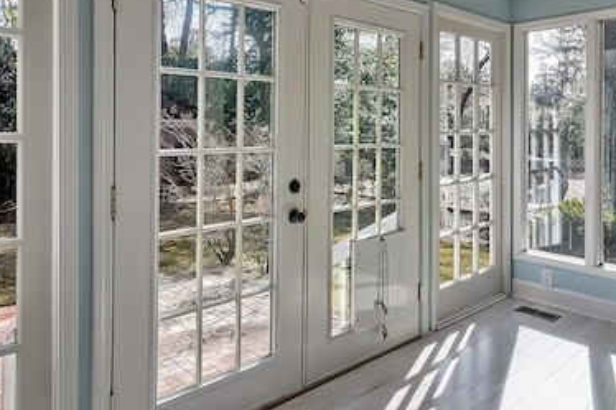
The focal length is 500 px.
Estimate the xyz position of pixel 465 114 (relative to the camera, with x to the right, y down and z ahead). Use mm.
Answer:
(1116, -644, 3418)

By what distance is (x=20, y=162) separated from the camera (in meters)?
1.78

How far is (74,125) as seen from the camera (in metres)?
1.81

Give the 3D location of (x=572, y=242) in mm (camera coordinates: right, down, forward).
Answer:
(1962, 279, 3585)

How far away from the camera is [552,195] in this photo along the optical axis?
12.0 feet

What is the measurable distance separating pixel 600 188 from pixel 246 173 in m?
2.58

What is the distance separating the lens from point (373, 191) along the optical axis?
2877mm

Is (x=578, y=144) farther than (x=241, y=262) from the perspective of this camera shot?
Yes

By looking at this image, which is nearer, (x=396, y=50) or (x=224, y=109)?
(x=224, y=109)

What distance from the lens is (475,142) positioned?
351 cm

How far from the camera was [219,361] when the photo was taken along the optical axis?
2.32 m

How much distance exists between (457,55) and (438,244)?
4.27 ft

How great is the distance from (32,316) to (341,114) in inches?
63.0

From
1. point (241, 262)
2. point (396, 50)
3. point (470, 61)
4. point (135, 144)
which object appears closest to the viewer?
point (135, 144)

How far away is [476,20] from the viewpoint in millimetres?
3349

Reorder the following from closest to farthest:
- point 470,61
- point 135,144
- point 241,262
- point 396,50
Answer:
point 135,144 < point 241,262 < point 396,50 < point 470,61

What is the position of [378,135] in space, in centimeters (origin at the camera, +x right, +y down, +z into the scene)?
(41, -40, 283)

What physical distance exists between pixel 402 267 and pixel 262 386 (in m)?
1.07

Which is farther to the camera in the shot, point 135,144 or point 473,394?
point 473,394

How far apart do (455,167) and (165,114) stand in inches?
81.9

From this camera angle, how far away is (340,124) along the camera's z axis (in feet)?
8.65

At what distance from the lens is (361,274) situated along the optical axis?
9.28 feet

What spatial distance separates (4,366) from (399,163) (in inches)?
81.1
